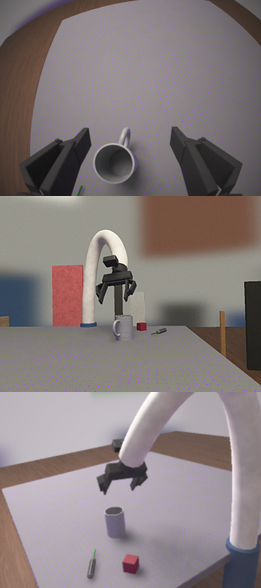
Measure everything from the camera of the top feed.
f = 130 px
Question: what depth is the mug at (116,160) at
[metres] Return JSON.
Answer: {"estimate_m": 0.251}

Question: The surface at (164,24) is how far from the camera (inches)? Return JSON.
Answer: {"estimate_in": 18.5}

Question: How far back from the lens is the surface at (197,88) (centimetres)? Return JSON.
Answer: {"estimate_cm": 31.4}

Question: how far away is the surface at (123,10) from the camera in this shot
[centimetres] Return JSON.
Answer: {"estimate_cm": 57.3}

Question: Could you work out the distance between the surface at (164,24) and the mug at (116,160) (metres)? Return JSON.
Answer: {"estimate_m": 0.528}

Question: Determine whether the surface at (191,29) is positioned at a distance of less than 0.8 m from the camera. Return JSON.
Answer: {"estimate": true}

